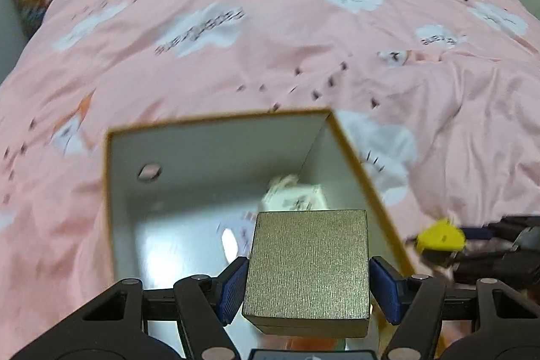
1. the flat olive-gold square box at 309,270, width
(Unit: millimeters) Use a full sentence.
In reality, the flat olive-gold square box at 309,270 is 50 millimeters wide.
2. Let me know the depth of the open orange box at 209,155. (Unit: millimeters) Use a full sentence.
The distance from the camera to the open orange box at 209,155 is 300 millimeters.
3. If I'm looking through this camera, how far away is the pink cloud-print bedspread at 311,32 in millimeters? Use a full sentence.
Along the camera's viewing axis, the pink cloud-print bedspread is 517 millimeters out.
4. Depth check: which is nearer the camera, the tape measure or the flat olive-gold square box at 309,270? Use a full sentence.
Looking at the tape measure and the flat olive-gold square box at 309,270, what sits nearer the lens is the flat olive-gold square box.
